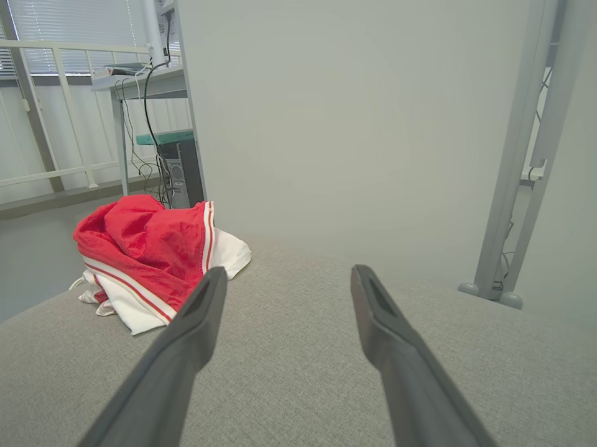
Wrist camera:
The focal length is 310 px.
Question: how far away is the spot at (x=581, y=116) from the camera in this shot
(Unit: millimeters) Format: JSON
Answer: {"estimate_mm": 472}

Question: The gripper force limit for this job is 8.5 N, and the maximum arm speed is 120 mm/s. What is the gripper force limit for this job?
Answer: 8.5 N

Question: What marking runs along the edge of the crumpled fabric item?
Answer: Contrasting stripes

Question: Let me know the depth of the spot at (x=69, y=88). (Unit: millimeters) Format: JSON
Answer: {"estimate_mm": 2427}

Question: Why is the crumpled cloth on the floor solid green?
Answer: The crumpled cloth is not green; it is red and white.

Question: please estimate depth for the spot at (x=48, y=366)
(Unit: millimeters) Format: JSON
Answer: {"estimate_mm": 295}

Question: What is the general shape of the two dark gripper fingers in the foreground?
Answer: Long and tapered

